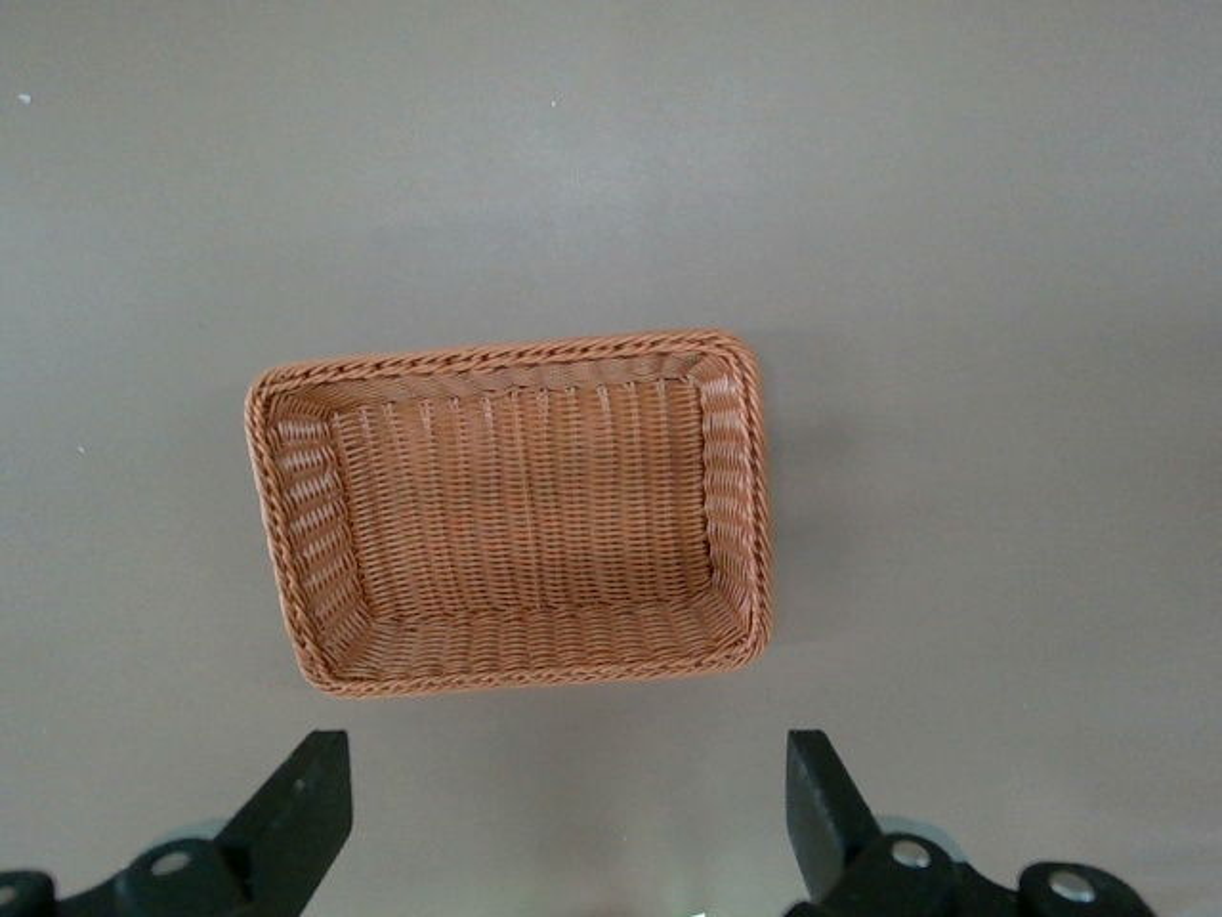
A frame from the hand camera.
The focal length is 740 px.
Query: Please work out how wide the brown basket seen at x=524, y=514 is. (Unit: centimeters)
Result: Roughly 23.8cm.
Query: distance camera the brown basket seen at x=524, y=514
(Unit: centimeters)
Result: Roughly 56.3cm.
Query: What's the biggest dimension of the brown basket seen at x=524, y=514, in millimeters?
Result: Roughly 340mm.
